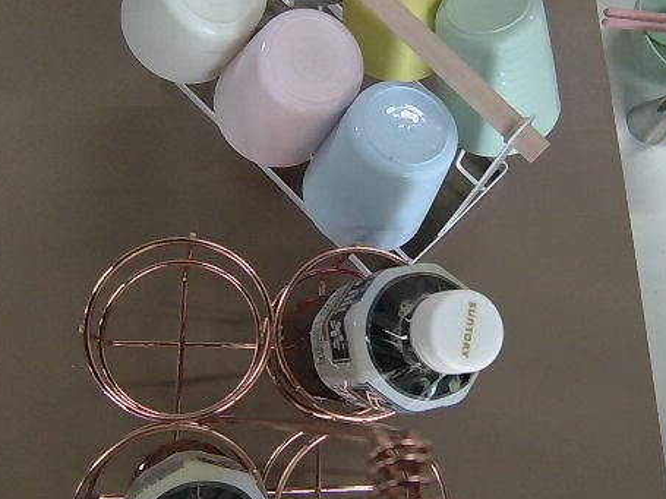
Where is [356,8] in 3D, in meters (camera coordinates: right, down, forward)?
(0.014, -0.140, 0.392)

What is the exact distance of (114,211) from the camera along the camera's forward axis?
1.572ft

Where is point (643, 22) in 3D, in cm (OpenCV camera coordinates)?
(26.5, -19.4, 57.0)

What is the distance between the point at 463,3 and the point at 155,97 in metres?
0.25

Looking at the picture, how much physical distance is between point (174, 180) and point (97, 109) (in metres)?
0.08

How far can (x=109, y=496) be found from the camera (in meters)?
0.43

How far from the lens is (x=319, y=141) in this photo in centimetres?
37.4

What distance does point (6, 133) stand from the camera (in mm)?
488

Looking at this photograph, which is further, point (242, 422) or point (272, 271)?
point (272, 271)

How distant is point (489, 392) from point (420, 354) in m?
0.22

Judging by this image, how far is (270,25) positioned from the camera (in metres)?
0.34

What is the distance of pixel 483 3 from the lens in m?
0.35

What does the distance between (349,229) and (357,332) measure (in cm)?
10.2

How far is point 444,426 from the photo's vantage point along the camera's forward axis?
455mm

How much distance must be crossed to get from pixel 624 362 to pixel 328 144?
0.879ft

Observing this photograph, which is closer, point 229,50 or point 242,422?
point 229,50

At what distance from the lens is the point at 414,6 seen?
364mm

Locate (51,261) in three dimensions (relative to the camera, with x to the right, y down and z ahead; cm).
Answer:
(-19.1, 0.8, 46.8)

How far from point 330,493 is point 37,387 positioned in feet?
0.66

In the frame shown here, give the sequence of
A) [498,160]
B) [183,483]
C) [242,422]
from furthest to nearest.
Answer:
[242,422] → [498,160] → [183,483]

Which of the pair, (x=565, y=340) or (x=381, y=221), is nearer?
(x=381, y=221)

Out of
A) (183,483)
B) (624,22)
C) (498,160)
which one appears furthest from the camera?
(624,22)

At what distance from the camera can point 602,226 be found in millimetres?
492
